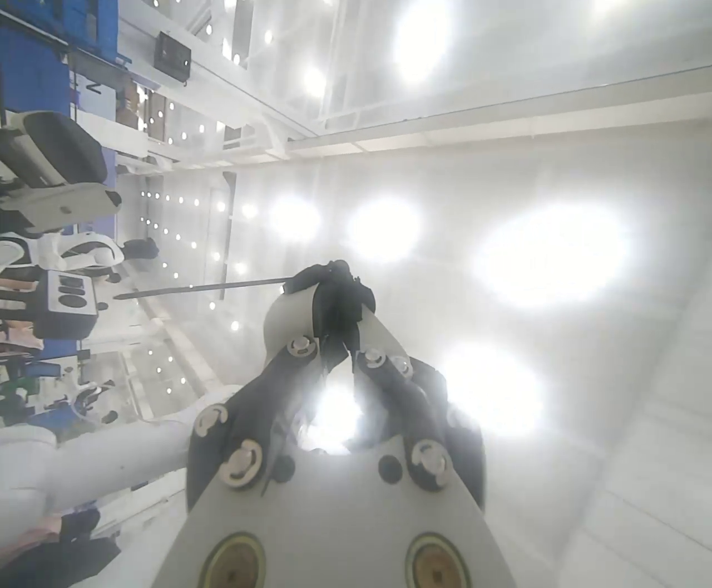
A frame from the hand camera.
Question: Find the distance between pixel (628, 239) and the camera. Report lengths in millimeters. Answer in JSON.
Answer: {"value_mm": 2630}

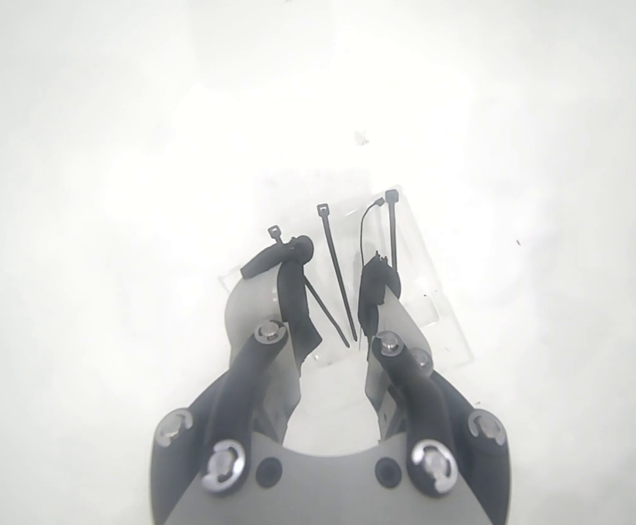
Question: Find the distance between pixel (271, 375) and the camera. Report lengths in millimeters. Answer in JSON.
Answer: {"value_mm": 85}

